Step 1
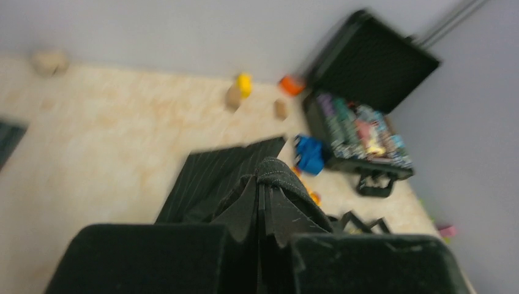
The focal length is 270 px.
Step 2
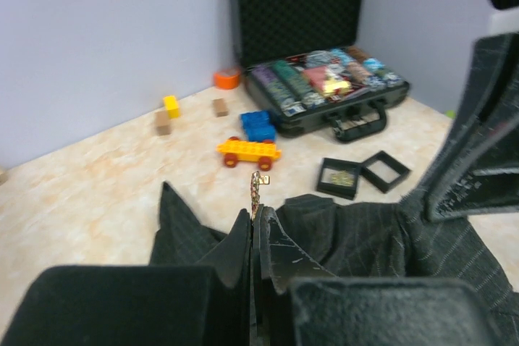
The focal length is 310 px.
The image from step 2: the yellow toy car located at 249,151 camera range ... 57.7 cm.
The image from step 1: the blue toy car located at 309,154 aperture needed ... 6.1 cm.
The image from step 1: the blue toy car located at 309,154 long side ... 8.9 cm.
